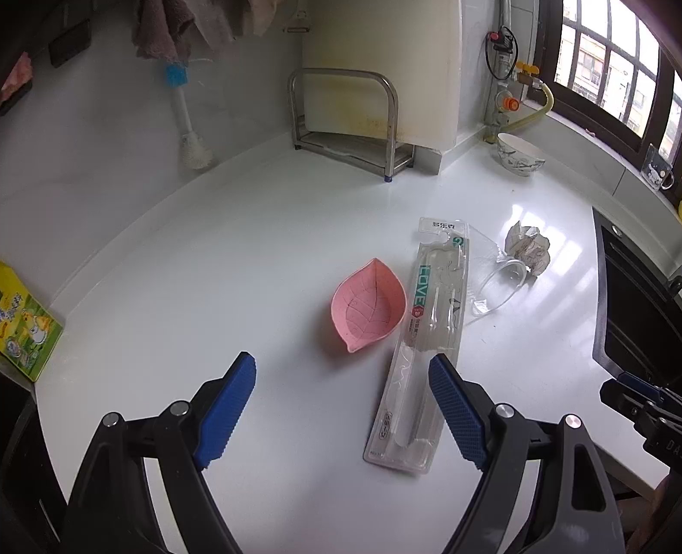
In three-dimensional space, how far apart are the point at <378, 175> and the point at <135, 153> in centimetres?
=> 38.0 cm
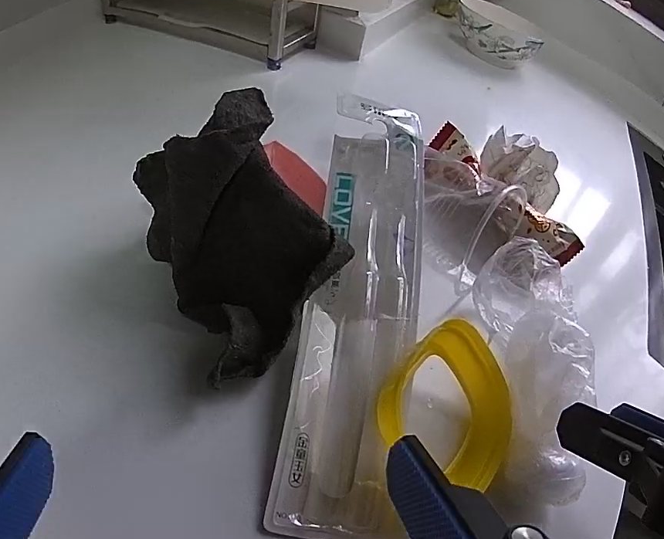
In three-dimensional space, how far apart are the point at <500, 320> and the point at <38, 199> in centimetres?
=> 28.1 cm
